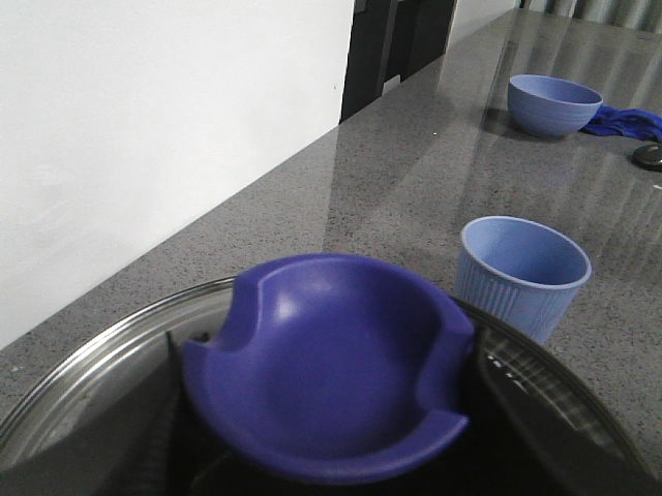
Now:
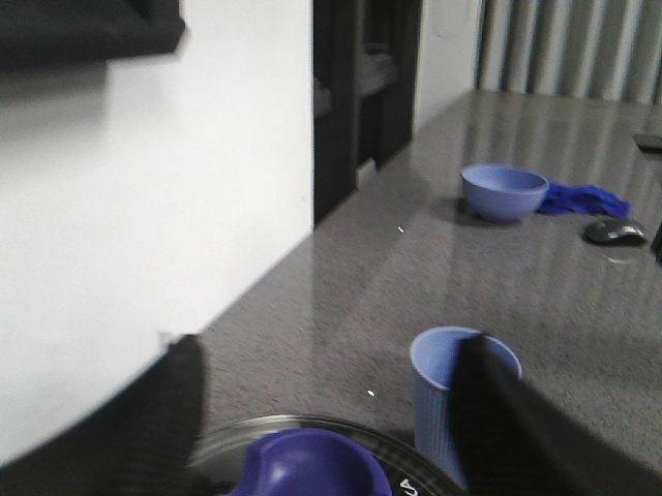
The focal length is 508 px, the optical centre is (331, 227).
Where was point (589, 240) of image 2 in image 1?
[636, 163]
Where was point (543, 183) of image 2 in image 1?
[598, 99]
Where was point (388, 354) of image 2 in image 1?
[417, 251]
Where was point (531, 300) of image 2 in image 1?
[573, 214]
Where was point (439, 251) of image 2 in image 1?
[475, 158]
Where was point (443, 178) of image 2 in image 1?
[482, 88]
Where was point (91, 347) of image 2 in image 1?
[97, 196]
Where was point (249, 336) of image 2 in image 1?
[268, 218]
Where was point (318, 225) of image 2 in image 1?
[344, 120]
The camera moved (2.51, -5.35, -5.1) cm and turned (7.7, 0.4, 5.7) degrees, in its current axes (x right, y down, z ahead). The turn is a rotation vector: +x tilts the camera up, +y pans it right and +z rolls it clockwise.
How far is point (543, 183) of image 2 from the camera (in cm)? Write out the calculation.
In image 1: (598, 99)
Lens distortion: small
Corrected for the turn = (598, 99) rotated by (-7.7, -0.4, -5.7) degrees = (576, 145)
Parallax in y = 145 - 183 = -38 px
Pixels from centre = 145 - 227 = -82 px
Depth = (focal length * move down - pixels from centre * move ahead) / parallax = (508 * (-5.35) - (-82) * (-5.1)) / (-38) = (-2717.8 - 418.2) / (-38) = -3136 / (-38) = 82.5 cm
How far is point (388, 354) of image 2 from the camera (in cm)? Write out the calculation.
In image 1: (417, 251)
Lens distortion: small
Corrected for the turn = (417, 251) rotated by (-7.7, -0.4, -5.7) degrees = (420, 311)
Parallax in y = 311 - 354 = -43 px
Pixels from centre = 311 - 227 = 84 px
Depth = (focal length * move down - pixels from centre * move ahead) / parallax = (508 * (-5.35) - 84 * (-5.1)) / (-43) = (-2717.8 - (-428.4)) / (-43) = -2289.4 / (-43) = 53.2 cm
